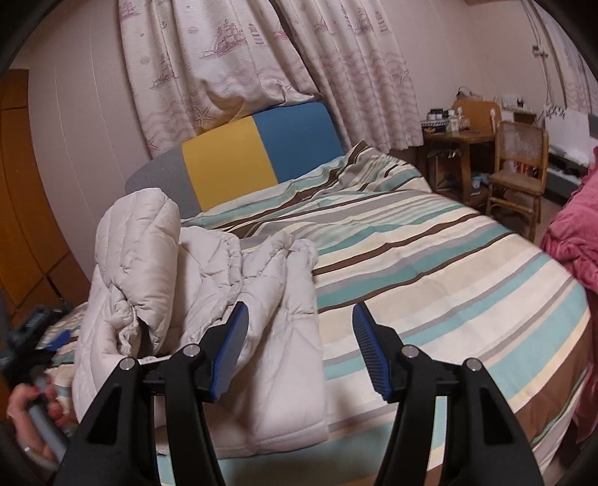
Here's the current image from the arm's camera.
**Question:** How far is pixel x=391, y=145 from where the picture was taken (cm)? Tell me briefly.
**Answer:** The depth of pixel x=391, y=145 is 124.5 centimetres.

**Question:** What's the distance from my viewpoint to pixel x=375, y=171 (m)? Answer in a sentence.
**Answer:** In this image, the depth of pixel x=375, y=171 is roughly 0.832 metres.

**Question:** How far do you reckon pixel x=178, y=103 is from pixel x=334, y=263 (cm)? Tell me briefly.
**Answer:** Pixel x=178, y=103 and pixel x=334, y=263 sit about 121.7 centimetres from each other.

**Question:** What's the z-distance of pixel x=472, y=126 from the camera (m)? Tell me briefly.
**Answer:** The camera sees pixel x=472, y=126 at a depth of 1.183 metres.

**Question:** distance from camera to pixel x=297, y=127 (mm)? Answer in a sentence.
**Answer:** From the viewpoint of this photo, pixel x=297, y=127 is 1018 millimetres away.

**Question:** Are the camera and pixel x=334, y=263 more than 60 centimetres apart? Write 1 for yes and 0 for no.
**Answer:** 0

